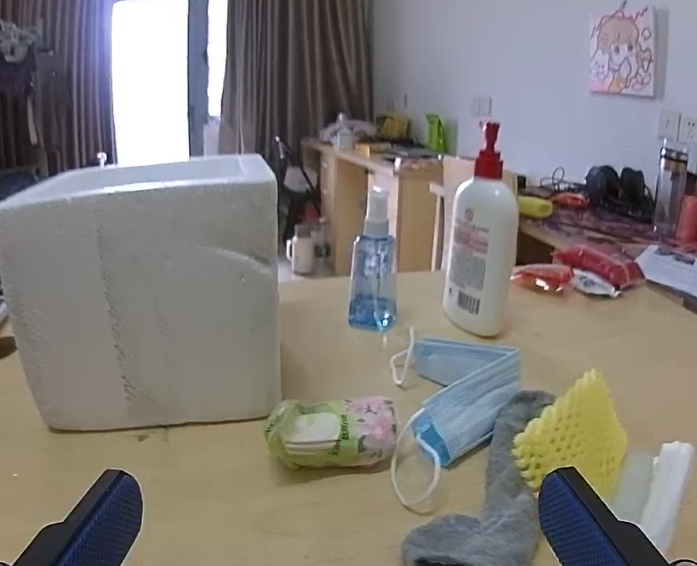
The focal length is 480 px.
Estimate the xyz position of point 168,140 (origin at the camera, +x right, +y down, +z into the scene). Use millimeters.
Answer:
(-1387, -1136, 3439)

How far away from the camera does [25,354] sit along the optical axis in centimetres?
25.4

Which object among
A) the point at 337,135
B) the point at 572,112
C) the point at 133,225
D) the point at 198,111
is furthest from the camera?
the point at 198,111

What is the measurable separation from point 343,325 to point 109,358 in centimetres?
23.7

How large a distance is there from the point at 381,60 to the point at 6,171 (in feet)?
9.47

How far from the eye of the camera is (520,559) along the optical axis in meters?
0.18

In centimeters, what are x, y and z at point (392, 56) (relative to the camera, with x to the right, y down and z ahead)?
(31.0, -159.2, 307.2)

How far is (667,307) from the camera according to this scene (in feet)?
1.77

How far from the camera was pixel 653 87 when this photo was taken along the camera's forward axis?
1.13 meters

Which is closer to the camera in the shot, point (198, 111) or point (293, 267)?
point (293, 267)

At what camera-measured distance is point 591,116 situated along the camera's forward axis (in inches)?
55.87

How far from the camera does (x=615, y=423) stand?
0.27m

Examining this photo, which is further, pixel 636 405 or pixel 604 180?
pixel 604 180

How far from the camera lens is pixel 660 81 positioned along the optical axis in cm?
109.6

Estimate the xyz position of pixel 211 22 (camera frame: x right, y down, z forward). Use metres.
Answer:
(-1.042, -2.052, 3.224)

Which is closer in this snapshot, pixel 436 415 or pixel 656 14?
pixel 436 415

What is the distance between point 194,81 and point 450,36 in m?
2.03

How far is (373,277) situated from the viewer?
436 millimetres

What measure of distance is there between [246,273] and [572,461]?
211 millimetres

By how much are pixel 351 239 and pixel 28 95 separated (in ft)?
7.61

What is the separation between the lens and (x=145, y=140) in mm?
3375

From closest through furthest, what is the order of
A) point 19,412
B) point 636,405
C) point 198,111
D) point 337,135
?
point 19,412 < point 636,405 < point 337,135 < point 198,111

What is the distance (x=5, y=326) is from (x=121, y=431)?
0.892ft
